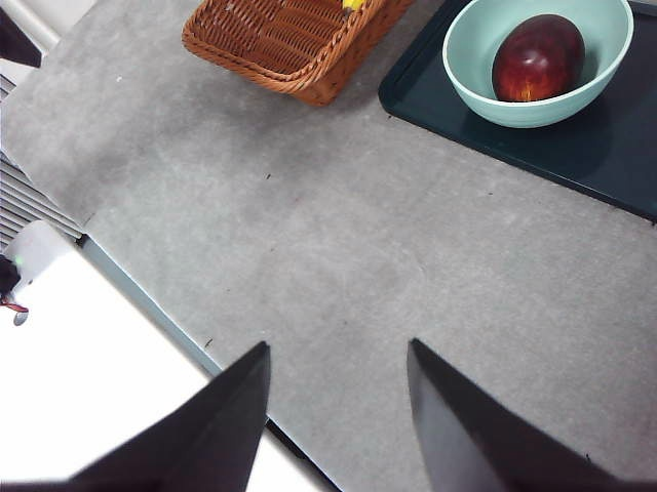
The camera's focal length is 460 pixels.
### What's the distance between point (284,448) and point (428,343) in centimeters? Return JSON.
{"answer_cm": 12.3}

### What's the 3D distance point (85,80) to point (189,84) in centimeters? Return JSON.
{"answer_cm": 18.2}

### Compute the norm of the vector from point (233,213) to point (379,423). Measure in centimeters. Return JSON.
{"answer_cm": 22.4}

